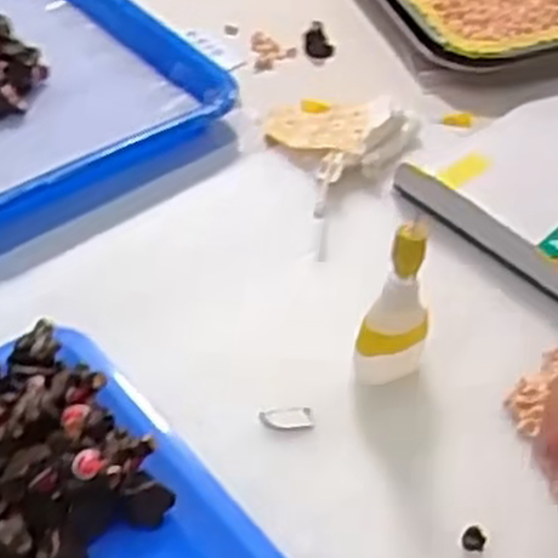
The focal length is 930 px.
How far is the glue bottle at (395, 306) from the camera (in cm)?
41.2
